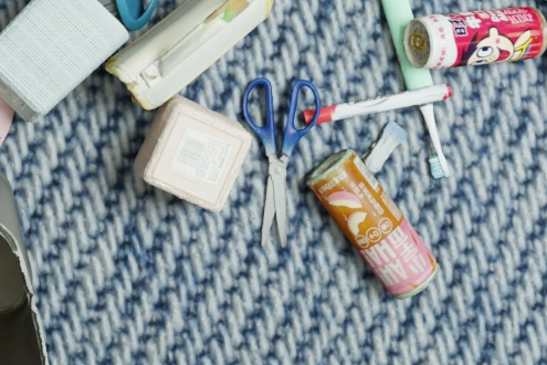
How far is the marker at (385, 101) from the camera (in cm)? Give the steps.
Edge pixels: (301, 119), (452, 90)
Actual span across the view ≈ 15.2 cm
Apparent span = √((452 - 301)² + (119 - 90)²) = 154 px
Focal length ≈ 1010 px
Distance from the camera = focal length · actual span / apparent span = 1010 · 15.2 / 154 = 99.7 cm
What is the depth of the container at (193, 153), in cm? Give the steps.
Edge pixels: (147, 132), (239, 174)
Actual span across the view ≈ 9.5 cm
Apparent span = √((239 - 147)² + (174 - 132)²) = 101 px
Distance from the camera = focal length · actual span / apparent span = 1010 · 9.5 / 101 = 95.0 cm
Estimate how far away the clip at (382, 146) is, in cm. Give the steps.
Edge pixels: (400, 126), (367, 168)
Actual span across the view ≈ 5.3 cm
Apparent span = √((400 - 367)² + (168 - 126)²) = 53 px
Distance from the camera = focal length · actual span / apparent span = 1010 · 5.3 / 53 = 101.0 cm
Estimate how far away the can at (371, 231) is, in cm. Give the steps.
Edge pixels: (324, 159), (423, 289)
Actual span across the view ≈ 15.9 cm
Apparent span = √((423 - 324)² + (289 - 159)²) = 163 px
Distance from the camera = focal length · actual span / apparent span = 1010 · 15.9 / 163 = 98.5 cm
